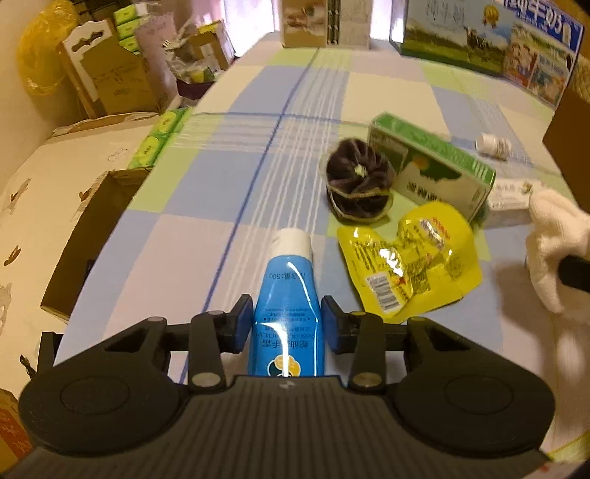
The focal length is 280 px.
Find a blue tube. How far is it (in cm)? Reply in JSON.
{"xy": [288, 295], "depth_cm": 14.4}
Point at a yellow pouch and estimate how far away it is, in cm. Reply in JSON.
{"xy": [409, 265], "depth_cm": 17.2}
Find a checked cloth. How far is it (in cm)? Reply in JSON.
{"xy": [221, 177], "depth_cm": 25.6}
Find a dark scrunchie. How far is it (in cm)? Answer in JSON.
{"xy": [356, 181], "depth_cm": 20.0}
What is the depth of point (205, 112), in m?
0.34
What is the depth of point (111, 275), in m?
0.20
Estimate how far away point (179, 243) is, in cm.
21.2
